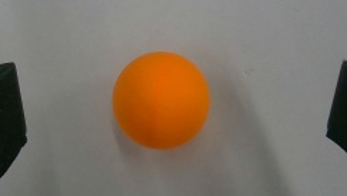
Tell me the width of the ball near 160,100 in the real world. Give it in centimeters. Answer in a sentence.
The ball near 160,100 has a width of 3.8 centimeters.
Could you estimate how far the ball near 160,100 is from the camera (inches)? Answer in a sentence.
In camera coordinates, the ball near 160,100 has a depth of 4.5 inches.
